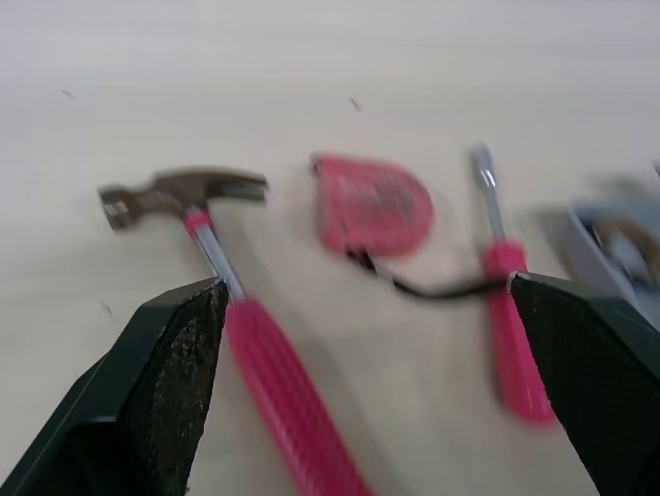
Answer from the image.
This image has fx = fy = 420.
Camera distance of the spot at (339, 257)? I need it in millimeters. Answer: 181
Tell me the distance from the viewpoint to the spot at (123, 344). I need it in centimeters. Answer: 6.6
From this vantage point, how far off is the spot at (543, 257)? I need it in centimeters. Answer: 20.0
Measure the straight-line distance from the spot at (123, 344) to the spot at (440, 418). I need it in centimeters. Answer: 11.5
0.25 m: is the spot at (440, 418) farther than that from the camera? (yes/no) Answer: no
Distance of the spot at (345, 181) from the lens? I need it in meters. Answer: 0.204
